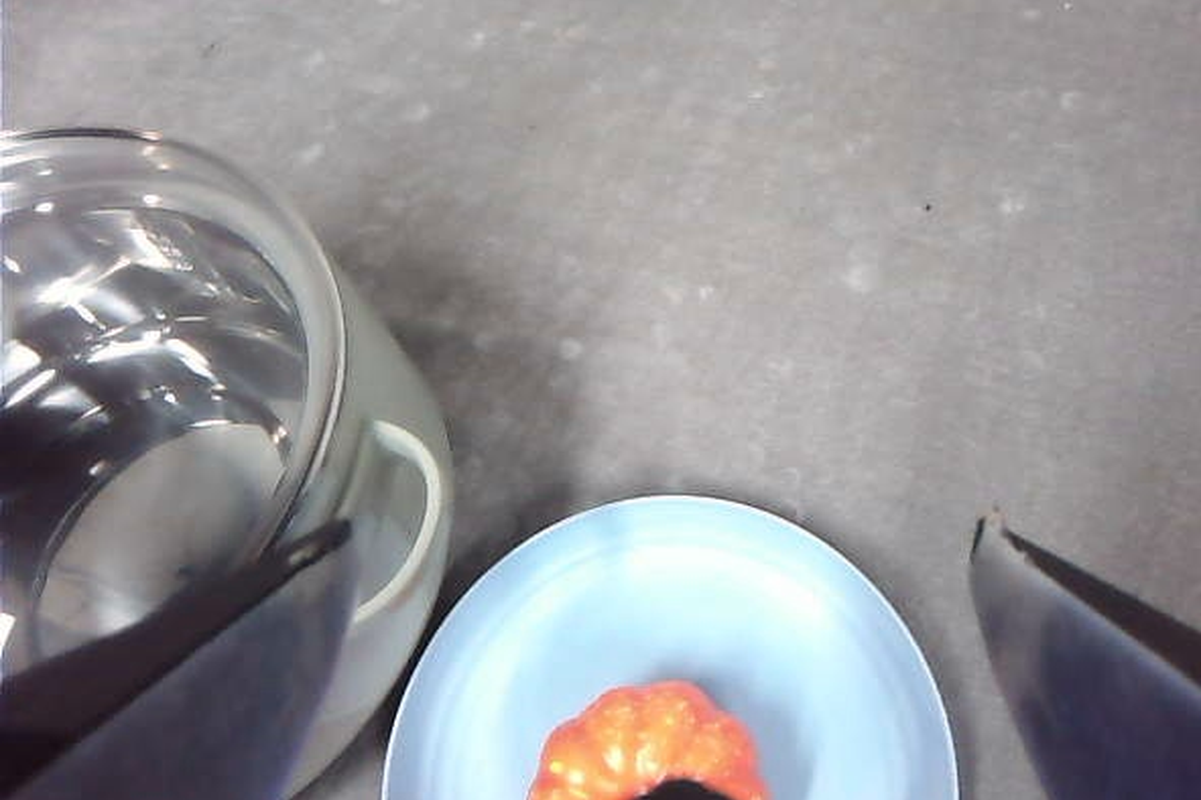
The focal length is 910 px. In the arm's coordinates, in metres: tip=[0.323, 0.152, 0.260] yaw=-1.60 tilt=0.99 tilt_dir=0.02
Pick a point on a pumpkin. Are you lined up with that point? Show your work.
Pumpkin: pixel (647, 736)
Where the gripper would land if lowered straight down: (698, 795)
Error right in the picture ~ -0.015 m
Error up in the picture ~ 0.017 m
Picture right, in the arm's axes = (cos(yaw), sin(yaw)) = (cos(-1.60), sin(-1.60)) = (-0.029, -1.000)
Picture up, in the arm's axes = (-sin(yaw), cos(yaw)) = (1.000, -0.029)
Move = error right * picture right + error up * picture up = -0.015 * (-0.029, -1.000) + 0.017 * (1.000, -0.029) = (0.017, 0.015) m
Target = tip + move = (0.323, 0.152) + (0.017, 0.015) = (0.340, 0.167) m
Distance to move = sqrt(0.017**2 + 0.015**2) = 0.023 m
Lined up (within 0.02 m)? 0.023 >= 0.02, so no
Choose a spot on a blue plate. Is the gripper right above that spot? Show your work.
Blue plate: pixel (702, 591)
Where the gripper would land if lowered straight down: (698, 795)
Error right in the picture ~ 0.002 m
Error up in the picture ~ 0.083 m
Picture right, in the arm's axes = (cos(yaw), sin(yaw)) = (cos(-1.60), sin(-1.60)) = (-0.029, -1.000)
Picture up, in the arm's axes = (-sin(yaw), cos(yaw)) = (1.000, -0.029)
Move = error right * picture right + error up * picture up = 0.002 * (-0.029, -1.000) + 0.083 * (1.000, -0.029) = (0.083, -0.004) m
Target = tip + move = (0.323, 0.152) + (0.083, -0.004) = (0.406, 0.148) m
Distance to move = sqrt(0.083**2 + (-0.004)**2) = 0.083 m
Lined up (within 0.02 m)? 0.083 >= 0.02, so no
